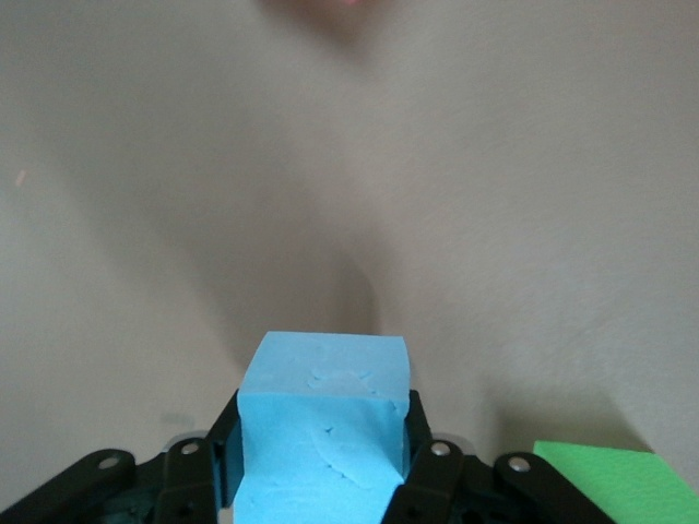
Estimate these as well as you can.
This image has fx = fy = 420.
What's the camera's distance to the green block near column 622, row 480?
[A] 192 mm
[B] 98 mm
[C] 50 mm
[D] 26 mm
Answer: A
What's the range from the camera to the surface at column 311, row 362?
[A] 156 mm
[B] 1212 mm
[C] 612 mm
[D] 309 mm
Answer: A
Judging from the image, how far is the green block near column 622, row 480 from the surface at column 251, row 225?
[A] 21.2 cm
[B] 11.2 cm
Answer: A
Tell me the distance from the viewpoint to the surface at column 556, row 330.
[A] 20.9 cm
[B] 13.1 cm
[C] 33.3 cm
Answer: A
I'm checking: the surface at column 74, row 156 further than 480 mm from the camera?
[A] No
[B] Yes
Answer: A
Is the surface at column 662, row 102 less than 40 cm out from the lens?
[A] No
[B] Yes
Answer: B
